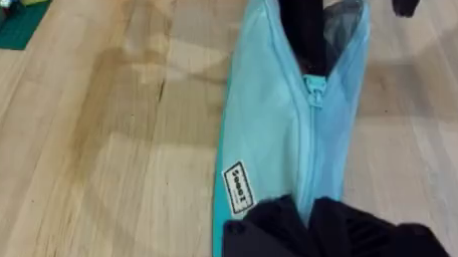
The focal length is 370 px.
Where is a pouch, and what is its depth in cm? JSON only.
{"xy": [284, 124], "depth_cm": 22.1}
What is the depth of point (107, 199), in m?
0.28
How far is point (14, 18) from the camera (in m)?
0.40
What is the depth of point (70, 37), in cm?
38.3
